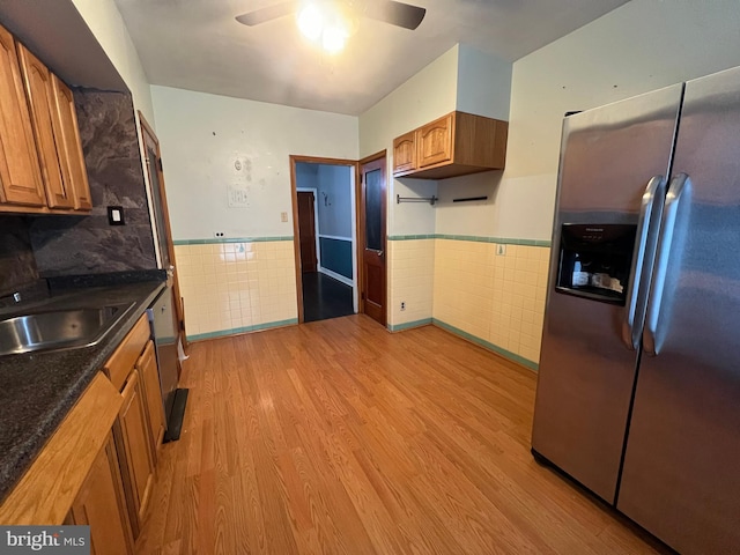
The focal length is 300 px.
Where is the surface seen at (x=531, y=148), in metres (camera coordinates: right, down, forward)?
(1.29, -1.03, 2.41)

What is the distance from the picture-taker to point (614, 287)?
131cm

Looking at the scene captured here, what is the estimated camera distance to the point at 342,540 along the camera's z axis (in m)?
1.26

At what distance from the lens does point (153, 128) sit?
8.96 feet

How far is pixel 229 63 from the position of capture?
95.9 inches

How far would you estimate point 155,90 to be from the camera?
9.25 ft

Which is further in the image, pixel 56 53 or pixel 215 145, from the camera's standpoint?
pixel 215 145

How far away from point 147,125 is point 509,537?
3458mm

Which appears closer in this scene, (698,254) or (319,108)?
(698,254)

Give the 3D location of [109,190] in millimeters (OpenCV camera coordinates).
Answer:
(-1751, -586, 2016)

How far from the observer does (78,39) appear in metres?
1.41

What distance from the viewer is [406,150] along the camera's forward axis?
9.46 ft

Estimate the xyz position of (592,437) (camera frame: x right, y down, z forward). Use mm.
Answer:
(1021, 735, 1377)

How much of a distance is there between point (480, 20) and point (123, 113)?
7.92ft

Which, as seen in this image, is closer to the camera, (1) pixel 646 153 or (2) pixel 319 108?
(1) pixel 646 153

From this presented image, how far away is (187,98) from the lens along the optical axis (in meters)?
2.92

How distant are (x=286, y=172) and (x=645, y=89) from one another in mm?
3071

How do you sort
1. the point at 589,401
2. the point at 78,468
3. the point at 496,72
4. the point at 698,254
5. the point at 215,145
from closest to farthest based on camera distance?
the point at 78,468, the point at 698,254, the point at 589,401, the point at 496,72, the point at 215,145

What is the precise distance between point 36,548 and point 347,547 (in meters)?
1.05

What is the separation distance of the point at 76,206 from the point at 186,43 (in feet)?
4.63

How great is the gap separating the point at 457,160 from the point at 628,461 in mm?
2099

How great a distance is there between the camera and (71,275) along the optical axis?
2.00 metres

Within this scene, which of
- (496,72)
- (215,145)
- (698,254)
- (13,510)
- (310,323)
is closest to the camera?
(13,510)
